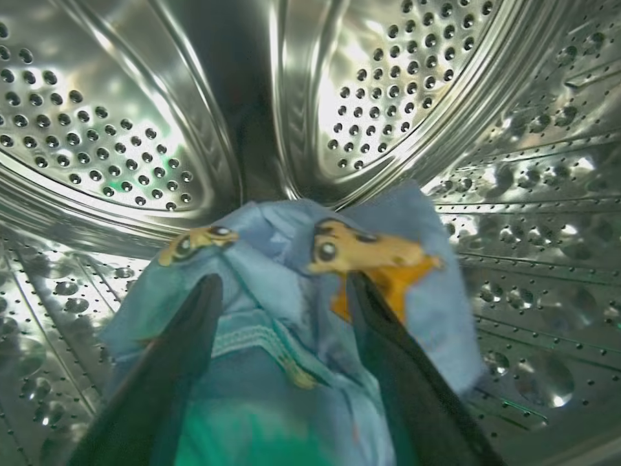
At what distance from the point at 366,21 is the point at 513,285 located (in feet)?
0.72

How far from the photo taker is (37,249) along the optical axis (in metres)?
0.24

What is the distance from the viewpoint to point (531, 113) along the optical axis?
25.0 centimetres

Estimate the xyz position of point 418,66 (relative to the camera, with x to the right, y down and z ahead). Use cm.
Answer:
(9.4, -14.4, 27.5)

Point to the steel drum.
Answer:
(74, 130)

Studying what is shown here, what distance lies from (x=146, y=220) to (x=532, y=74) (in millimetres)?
353

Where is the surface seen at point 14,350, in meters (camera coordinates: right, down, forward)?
(-0.179, 0.072, 0.179)

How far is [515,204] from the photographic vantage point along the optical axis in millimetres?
240

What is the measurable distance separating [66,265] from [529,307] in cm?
33.7

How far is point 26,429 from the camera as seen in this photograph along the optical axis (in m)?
0.15

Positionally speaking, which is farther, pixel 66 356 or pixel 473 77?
pixel 473 77

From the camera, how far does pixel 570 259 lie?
0.659 feet

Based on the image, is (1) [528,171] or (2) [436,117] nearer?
(1) [528,171]

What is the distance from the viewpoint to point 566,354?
18.3 centimetres

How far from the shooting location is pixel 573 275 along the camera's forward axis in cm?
19.6

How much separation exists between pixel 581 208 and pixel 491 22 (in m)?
0.17

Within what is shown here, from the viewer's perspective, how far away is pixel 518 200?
0.786ft

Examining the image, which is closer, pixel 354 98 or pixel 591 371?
pixel 591 371

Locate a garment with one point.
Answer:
(268, 304)
